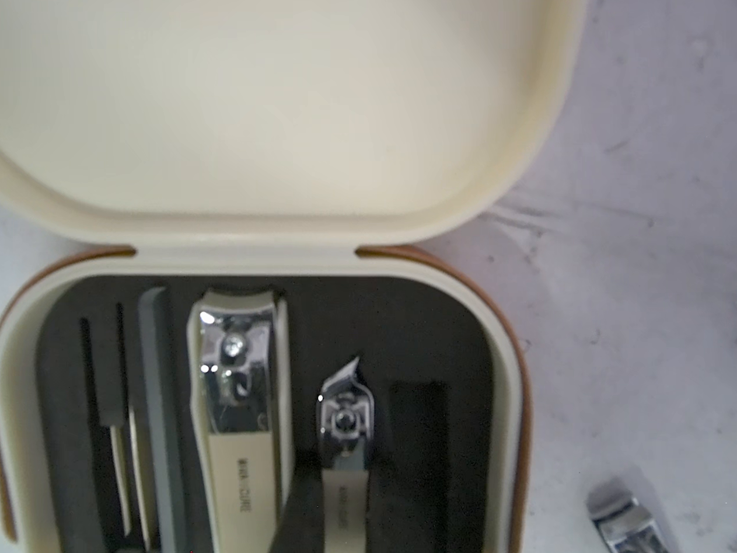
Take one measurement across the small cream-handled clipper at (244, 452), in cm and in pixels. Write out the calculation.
Actual size ≈ 1.9 cm
Edges: (199, 455), (289, 451)
Size in pixels = √((289 − 199)² + (455 − 451)²) = 90 px
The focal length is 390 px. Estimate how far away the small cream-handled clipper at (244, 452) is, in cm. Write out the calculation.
Depth = focal length × actual size / size in pixels = 390 × 1.9 / 90 = 8.2 cm
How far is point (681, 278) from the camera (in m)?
0.092
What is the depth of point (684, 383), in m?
0.096
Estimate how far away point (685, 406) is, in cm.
9.7
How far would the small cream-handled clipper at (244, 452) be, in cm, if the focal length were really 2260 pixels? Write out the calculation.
Depth = focal length × actual size / size in pixels = 2260 × 1.9 / 90 = 47.7 cm
